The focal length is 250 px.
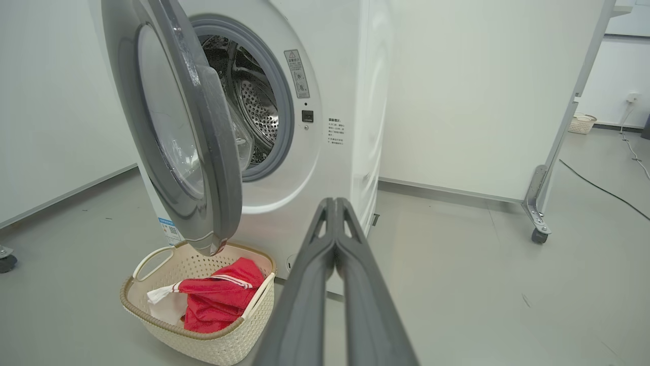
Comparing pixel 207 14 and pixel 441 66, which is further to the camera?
pixel 441 66

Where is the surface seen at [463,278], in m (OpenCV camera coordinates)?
(0.389, 0.207, 0.692)

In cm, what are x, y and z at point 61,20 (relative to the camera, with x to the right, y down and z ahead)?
(-98.6, -69.1, 85.3)

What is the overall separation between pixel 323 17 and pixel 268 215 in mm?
380

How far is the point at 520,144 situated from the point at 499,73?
0.244m

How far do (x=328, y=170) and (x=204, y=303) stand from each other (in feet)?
1.220

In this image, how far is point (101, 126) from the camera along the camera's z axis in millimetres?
1070

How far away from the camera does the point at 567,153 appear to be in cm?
164.9

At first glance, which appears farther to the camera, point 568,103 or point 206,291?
point 568,103

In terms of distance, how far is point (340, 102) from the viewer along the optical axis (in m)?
0.401

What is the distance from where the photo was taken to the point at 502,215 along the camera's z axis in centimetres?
97.3

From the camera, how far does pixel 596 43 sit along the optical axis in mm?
669

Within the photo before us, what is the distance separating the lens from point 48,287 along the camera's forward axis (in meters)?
0.649

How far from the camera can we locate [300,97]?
43.4 cm

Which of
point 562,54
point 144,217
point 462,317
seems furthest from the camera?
point 144,217

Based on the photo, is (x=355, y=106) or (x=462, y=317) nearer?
(x=355, y=106)

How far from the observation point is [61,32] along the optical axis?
2.835 feet

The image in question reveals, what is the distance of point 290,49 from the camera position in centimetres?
40.4

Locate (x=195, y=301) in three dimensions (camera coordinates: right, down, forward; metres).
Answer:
(-0.264, 0.197, 0.505)

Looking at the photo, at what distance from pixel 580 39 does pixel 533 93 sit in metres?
0.176

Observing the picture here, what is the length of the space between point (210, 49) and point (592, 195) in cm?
163.0

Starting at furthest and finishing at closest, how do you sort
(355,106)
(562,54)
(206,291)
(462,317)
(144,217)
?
(144,217), (562,54), (462,317), (206,291), (355,106)

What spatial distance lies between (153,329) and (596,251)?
1263mm
